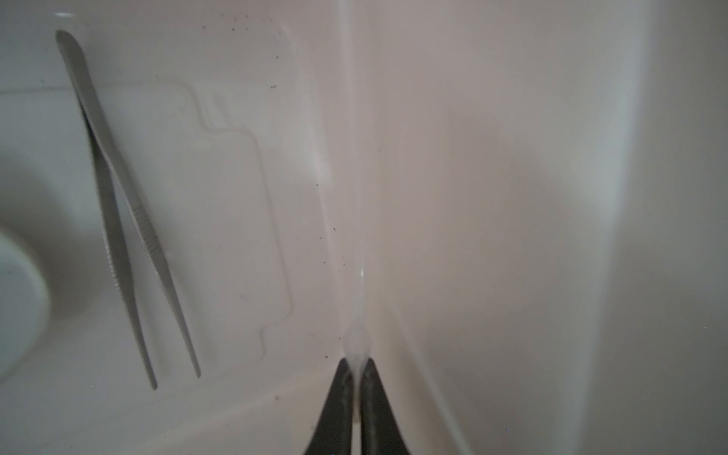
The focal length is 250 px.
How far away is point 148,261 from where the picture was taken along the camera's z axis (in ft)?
0.38

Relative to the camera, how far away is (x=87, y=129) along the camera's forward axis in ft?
0.31

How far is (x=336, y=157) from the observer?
134 millimetres

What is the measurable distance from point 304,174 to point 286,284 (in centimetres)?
5.7

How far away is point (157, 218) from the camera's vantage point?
0.11 m

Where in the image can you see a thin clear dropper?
(357, 275)

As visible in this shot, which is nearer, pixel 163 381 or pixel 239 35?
pixel 239 35

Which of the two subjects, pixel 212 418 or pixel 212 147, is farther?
pixel 212 418

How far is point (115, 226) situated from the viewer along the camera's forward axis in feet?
0.35

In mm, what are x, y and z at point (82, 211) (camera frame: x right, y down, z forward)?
(-109, -6, 102)

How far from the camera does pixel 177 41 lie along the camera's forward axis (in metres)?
0.10

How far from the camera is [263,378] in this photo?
0.15 meters

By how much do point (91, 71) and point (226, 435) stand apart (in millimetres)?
173

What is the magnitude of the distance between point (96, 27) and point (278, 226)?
0.10 m

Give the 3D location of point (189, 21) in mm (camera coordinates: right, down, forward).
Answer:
(-65, -76, 100)

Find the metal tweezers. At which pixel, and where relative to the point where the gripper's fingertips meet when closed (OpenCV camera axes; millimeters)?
(147, 228), offset (-90, -50, 17)

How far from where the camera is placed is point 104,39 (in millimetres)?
93

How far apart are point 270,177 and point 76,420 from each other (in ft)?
0.46

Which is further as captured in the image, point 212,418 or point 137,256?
point 212,418
